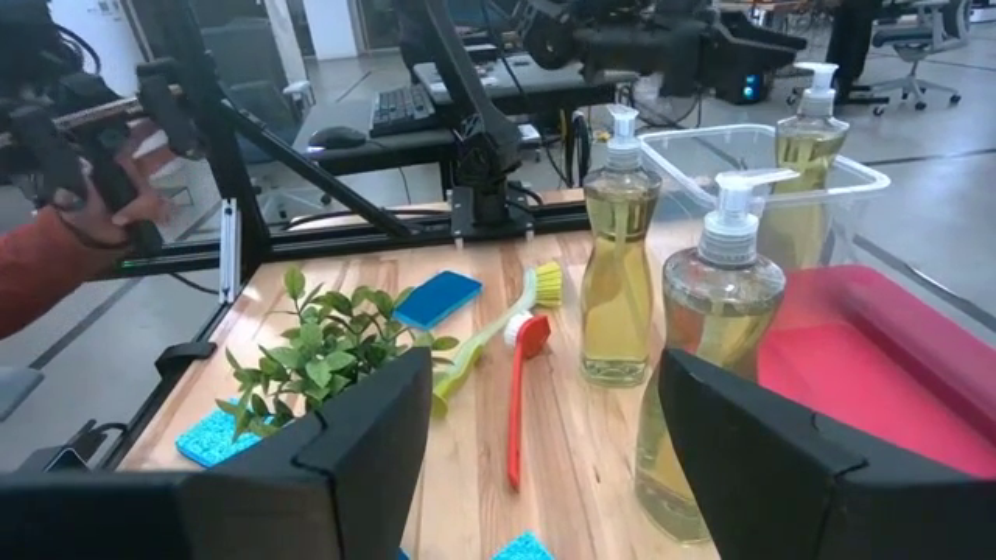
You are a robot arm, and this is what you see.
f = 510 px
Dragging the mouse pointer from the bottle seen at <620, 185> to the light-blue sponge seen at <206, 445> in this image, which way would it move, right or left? left
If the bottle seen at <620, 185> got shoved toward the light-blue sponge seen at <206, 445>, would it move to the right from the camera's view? no
